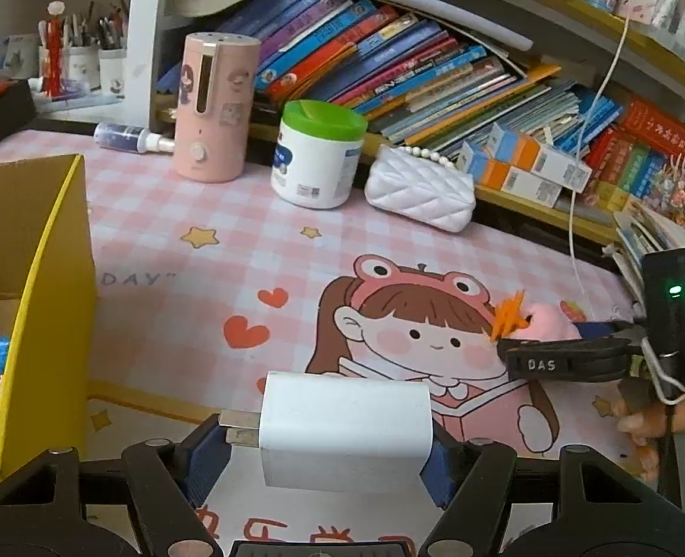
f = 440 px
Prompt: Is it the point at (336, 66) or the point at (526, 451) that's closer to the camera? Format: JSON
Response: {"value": "point at (526, 451)"}

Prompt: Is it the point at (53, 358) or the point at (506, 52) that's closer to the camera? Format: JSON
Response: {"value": "point at (53, 358)"}

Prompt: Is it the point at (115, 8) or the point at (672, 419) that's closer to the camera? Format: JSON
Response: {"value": "point at (672, 419)"}

